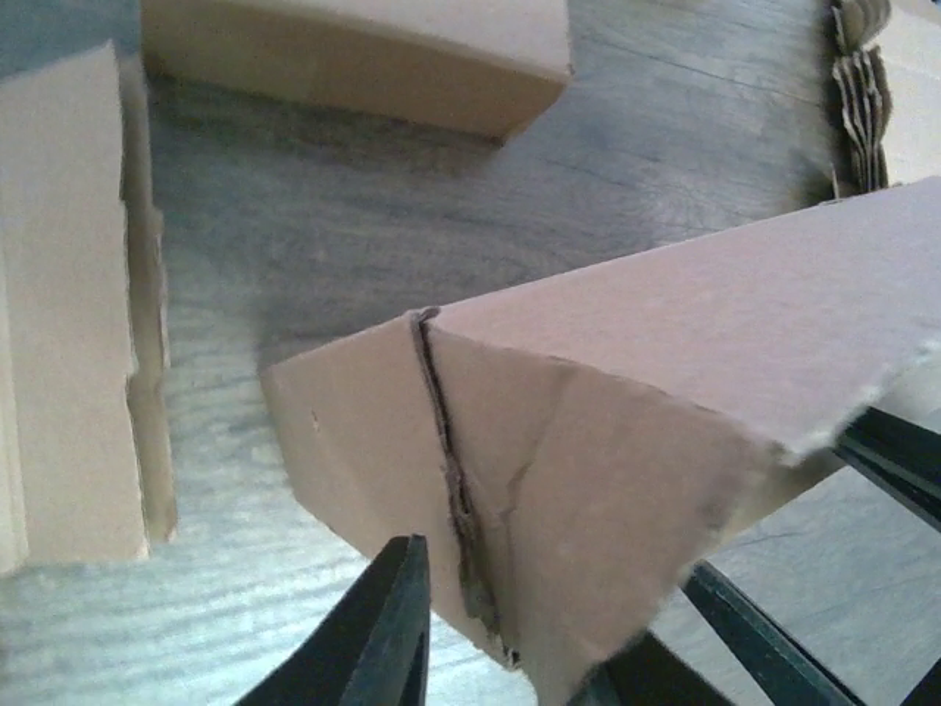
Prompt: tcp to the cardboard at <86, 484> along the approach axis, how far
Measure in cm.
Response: 8.2

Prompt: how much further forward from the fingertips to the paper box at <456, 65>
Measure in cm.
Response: 21.4

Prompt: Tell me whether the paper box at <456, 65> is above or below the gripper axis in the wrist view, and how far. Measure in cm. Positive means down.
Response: -8.2

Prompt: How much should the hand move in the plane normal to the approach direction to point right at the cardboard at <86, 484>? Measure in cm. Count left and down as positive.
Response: [+13.0, +4.6]

